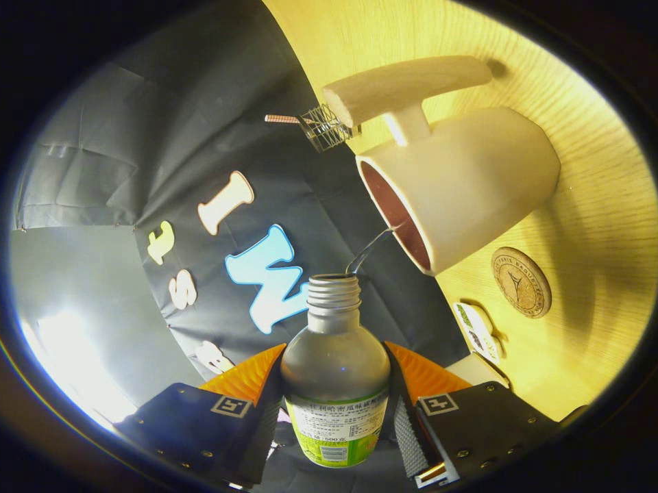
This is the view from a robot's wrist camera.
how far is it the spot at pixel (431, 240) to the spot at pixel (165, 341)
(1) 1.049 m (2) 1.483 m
(2) 1.483 m
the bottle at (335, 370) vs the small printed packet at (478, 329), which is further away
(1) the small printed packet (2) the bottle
(1) the small printed packet
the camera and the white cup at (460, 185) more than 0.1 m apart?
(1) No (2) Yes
(1) No
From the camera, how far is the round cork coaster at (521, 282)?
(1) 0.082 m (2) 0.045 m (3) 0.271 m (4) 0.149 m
(4) 0.149 m
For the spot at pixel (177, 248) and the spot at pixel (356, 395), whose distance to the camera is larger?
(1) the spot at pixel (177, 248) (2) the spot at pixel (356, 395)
(1) the spot at pixel (177, 248)
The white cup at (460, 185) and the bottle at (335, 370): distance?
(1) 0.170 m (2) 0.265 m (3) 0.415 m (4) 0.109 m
(4) 0.109 m
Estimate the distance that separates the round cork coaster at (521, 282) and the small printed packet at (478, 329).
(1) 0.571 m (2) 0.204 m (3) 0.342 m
(2) 0.204 m
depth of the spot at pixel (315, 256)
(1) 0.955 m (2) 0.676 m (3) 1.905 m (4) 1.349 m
(2) 0.676 m
